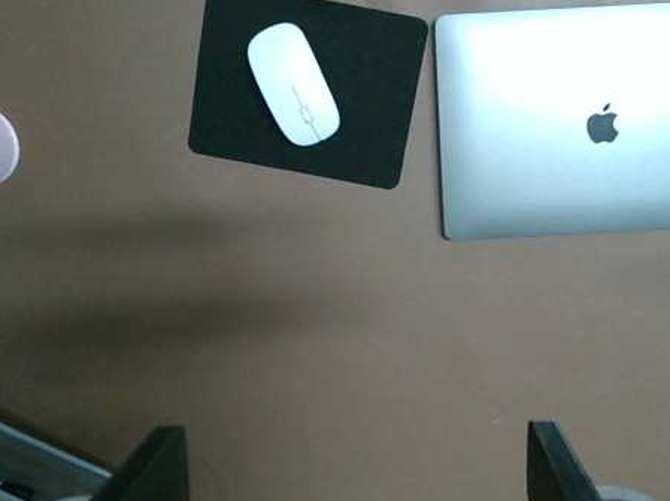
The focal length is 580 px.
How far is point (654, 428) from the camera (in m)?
0.61
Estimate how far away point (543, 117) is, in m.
0.54
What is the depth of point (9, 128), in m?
0.55
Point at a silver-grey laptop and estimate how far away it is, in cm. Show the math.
Pixel: (609, 118)
Endpoints: (598, 8), (610, 230)
Size in pixels = √((610 - 598)² + (230 - 8)²) = 222 px
Real size ≈ 20.7 cm
Depth = focal length · real size / size in pixels = 580 · 20.7 / 222 = 54.1 cm
